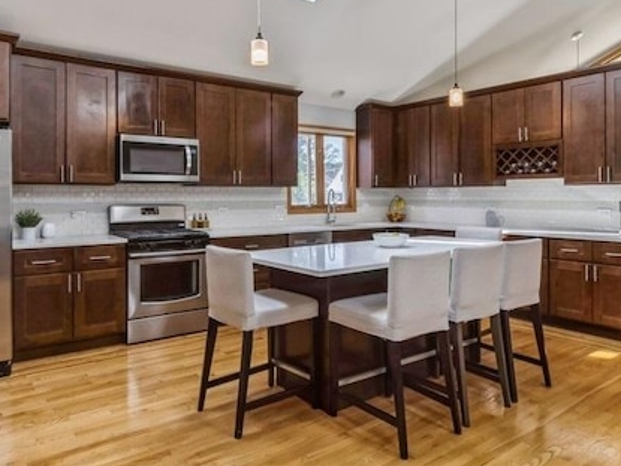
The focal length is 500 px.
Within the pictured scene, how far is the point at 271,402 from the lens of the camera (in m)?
2.70

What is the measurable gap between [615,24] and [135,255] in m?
5.32

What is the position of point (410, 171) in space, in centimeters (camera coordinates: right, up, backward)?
(130, 81, -646)

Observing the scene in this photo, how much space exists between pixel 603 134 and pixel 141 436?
4631mm

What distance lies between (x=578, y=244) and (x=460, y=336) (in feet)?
7.95

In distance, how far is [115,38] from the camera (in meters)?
4.19

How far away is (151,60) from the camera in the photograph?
4.60 metres

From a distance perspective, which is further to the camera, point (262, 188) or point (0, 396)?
point (262, 188)

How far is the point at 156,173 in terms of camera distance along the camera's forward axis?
4538mm

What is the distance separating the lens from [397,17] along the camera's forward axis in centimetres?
477

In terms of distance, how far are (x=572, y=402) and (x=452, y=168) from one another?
3.40 meters

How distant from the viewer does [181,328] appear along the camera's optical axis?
4471 millimetres

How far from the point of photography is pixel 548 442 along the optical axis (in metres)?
2.61

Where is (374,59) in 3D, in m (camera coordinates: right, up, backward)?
(0.71, 1.93, -5.45)

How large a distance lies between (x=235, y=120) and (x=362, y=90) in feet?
6.00

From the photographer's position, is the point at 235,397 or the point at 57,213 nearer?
the point at 235,397

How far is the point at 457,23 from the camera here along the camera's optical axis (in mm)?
5003

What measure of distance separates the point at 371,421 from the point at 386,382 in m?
0.38

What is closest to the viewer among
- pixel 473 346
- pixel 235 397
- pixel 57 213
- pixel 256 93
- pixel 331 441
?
pixel 331 441

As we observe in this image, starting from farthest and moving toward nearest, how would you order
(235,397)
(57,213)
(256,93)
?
(256,93) > (57,213) > (235,397)

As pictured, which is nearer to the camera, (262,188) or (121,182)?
(121,182)

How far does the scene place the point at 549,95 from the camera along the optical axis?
5.07 m

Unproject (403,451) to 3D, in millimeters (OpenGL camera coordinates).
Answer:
(437, -1033, -2432)
